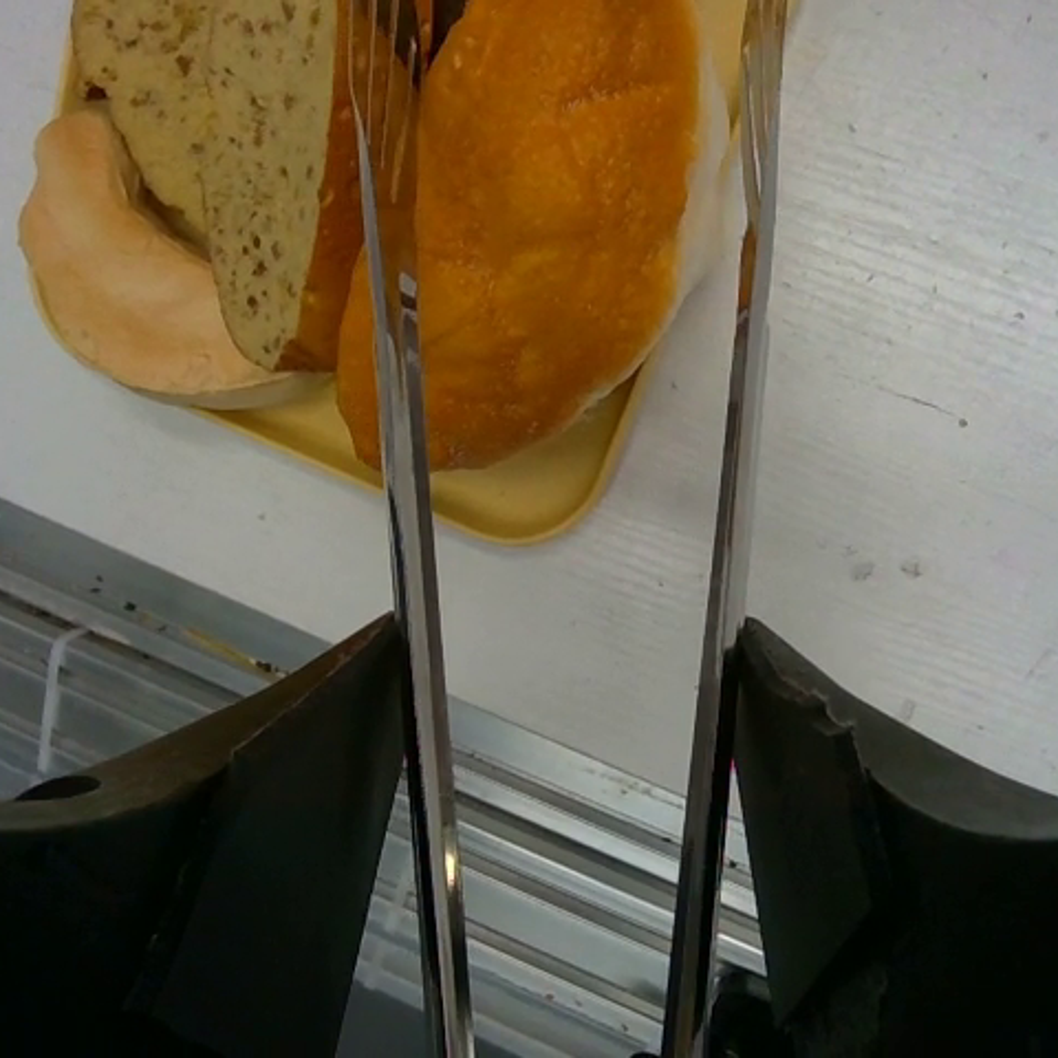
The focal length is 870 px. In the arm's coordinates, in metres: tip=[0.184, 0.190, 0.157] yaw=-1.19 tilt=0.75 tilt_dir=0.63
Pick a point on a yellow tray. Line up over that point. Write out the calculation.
Yellow tray: at (530, 497)
Spot straight below the gripper: (684, 521)
Gap right in the picture ≈ -0.053 m
Gap up in the picture ≈ 0.006 m
Picture right, in the arm's axes = (cos(yaw), sin(yaw)) = (cos(-1.19), sin(-1.19)) = (0.372, -0.928)
Picture up, in the arm's axes = (-sin(yaw), cos(yaw)) = (0.928, 0.372)
Move = gap right * picture right + gap up * picture up = -0.053 * (0.372, -0.928) + 0.006 * (0.928, 0.372) = (-0.014, 0.051) m
Goal = tip + move = (0.184, 0.190) + (-0.014, 0.051) = (0.170, 0.241) m
Length of the move = sqrt((-0.014)^2 + 0.051^2) = 0.053 m
Lined up already (within 0.02 m)? 0.053 >= 0.02, so no
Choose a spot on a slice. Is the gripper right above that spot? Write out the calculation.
Slice: at (281, 159)
Spot straight below the gripper: (684, 521)
Gap right in the picture ≈ -0.093 m
Gap up in the picture ≈ 0.099 m
Picture right, in the arm's axes = (cos(yaw), sin(yaw)) = (cos(-1.19), sin(-1.19)) = (0.372, -0.928)
Picture up, in the arm's axes = (-sin(yaw), cos(yaw)) = (0.928, 0.372)
Move = gap right * picture right + gap up * picture up = -0.093 * (0.372, -0.928) + 0.099 * (0.928, 0.372) = (0.057, 0.123) m
Goal = tip + move = (0.184, 0.190) + (0.057, 0.123) = (0.241, 0.313) m
Length of the move = sqrt(0.057^2 + 0.123^2) = 0.136 m
Lined up (within 0.02 m)? 0.136 >= 0.02, so no
